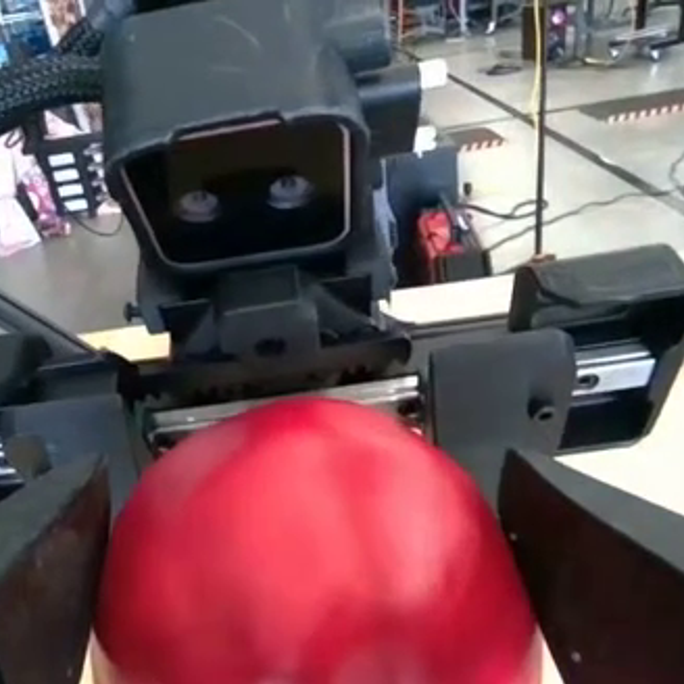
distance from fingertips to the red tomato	0.032 m
